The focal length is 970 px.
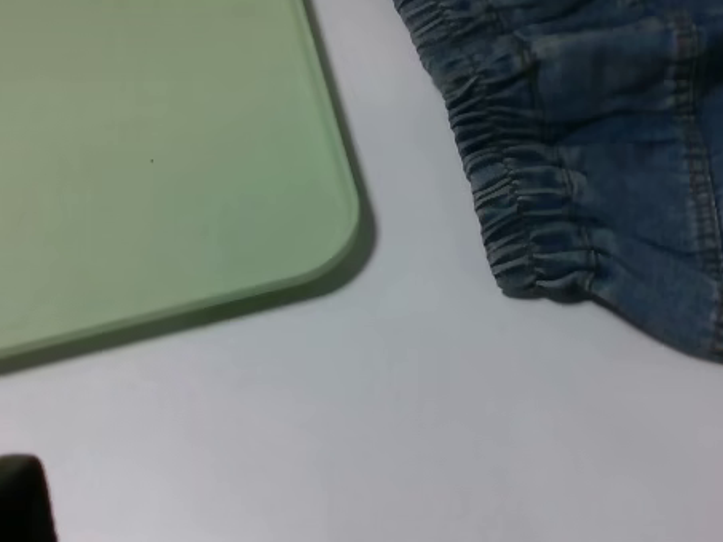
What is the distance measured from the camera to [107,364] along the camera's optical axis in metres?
0.39

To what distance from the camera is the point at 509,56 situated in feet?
1.41

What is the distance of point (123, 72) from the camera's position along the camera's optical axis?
1.544 feet

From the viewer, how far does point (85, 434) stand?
0.38 m

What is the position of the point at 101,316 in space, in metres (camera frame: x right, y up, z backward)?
(-0.106, -0.018, -0.402)

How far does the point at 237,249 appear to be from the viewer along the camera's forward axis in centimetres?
41.3

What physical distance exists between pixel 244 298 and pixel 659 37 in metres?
0.22

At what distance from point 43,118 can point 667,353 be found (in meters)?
0.30

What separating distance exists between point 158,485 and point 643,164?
0.24 m

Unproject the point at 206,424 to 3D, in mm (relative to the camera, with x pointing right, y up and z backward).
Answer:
(-59, -59, -377)

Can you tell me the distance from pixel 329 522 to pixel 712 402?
150 mm

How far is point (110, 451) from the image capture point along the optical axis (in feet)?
1.23

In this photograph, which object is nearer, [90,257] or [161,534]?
[161,534]

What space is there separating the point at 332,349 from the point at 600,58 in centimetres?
17.7

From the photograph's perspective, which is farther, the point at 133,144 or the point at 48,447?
the point at 133,144

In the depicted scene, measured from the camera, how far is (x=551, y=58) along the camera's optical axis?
1.396 feet

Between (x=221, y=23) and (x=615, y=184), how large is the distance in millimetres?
208

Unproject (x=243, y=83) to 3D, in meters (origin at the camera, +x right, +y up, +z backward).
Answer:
(-0.055, 0.088, -0.461)

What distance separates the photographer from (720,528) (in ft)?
1.11

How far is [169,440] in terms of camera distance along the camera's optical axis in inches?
14.76

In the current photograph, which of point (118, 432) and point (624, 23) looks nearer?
point (118, 432)
